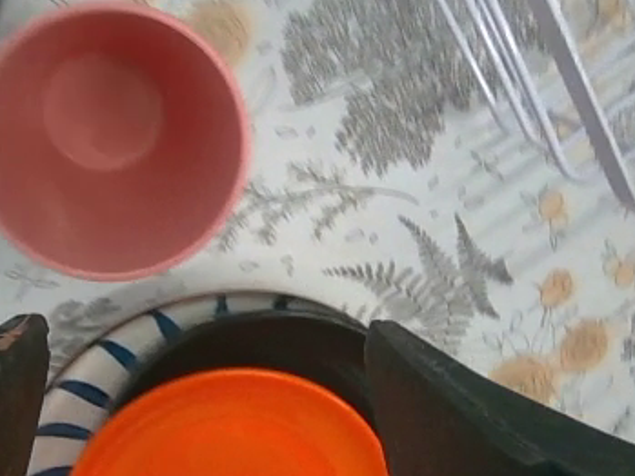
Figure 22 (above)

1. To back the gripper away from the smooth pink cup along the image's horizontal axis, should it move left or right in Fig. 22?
right
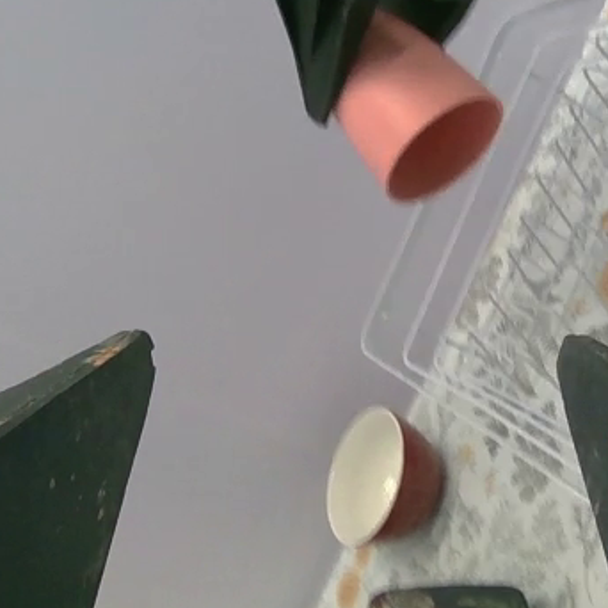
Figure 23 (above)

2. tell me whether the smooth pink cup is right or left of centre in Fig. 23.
right
